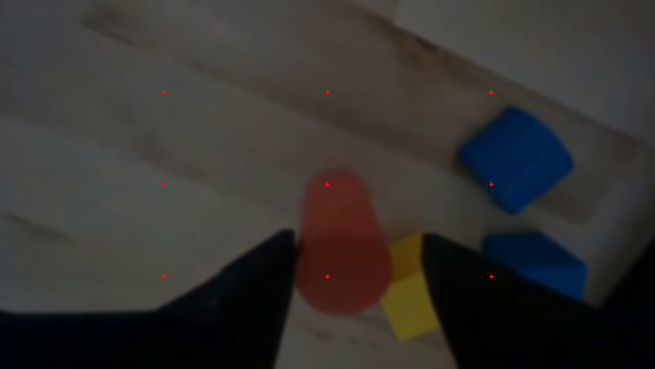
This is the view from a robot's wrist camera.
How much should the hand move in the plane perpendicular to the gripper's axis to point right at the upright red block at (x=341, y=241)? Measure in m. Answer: It needs 0.007 meters left and 0.003 meters up.
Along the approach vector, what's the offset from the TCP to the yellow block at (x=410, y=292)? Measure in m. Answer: 0.024 meters from the fingertips.
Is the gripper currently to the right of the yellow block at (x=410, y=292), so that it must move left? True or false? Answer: False.
